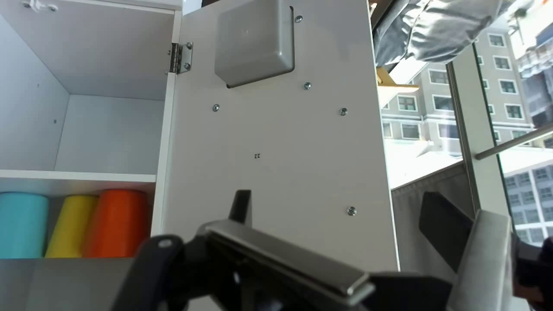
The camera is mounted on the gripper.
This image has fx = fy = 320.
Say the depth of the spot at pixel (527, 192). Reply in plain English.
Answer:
The spot at pixel (527, 192) is at a depth of 2163 millimeters.
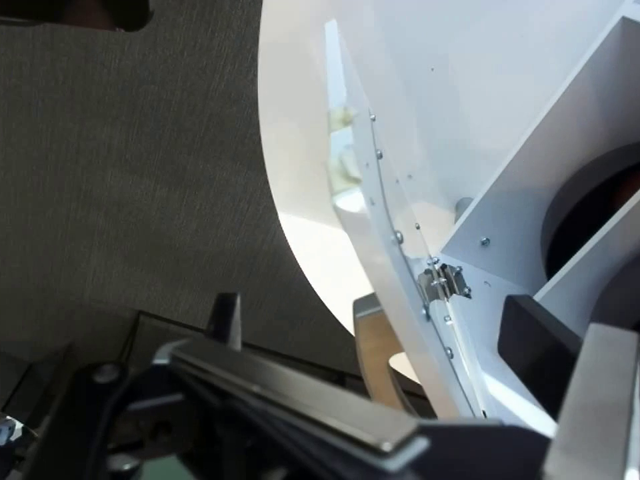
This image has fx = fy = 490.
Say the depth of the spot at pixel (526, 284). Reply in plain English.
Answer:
The spot at pixel (526, 284) is at a depth of 516 millimeters.
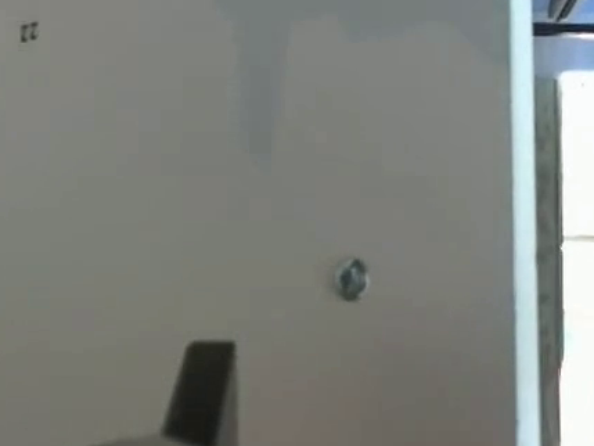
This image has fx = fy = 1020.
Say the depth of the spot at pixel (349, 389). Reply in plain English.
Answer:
The spot at pixel (349, 389) is at a depth of 187 millimeters.
